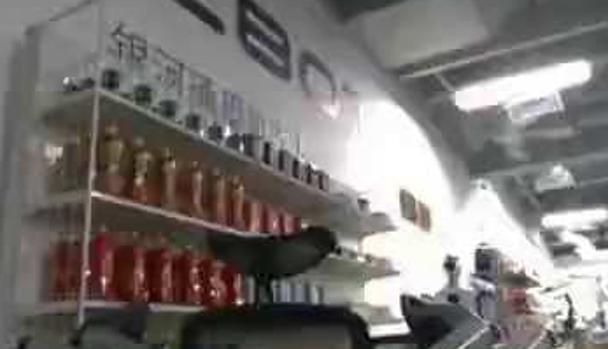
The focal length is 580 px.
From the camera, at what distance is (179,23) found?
5.242 ft

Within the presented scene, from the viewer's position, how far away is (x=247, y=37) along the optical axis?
188.9 centimetres

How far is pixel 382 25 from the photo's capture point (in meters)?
2.811

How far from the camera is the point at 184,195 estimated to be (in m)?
1.235

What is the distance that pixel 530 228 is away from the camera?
3.920 metres

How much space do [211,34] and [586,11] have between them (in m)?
1.936

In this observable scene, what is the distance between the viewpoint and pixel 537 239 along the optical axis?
12.742 ft

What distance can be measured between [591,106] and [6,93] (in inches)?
129.33

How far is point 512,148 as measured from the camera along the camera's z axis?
3.908 metres

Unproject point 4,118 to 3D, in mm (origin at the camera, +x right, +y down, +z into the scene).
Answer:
(-556, -104, 1026)

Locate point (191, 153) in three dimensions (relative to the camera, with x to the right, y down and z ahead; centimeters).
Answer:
(-24.7, -4.6, 125.4)

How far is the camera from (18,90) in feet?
3.443

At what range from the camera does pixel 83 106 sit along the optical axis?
99.9 cm

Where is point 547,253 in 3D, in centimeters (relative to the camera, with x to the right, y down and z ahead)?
(153.5, 50.0, 383.0)
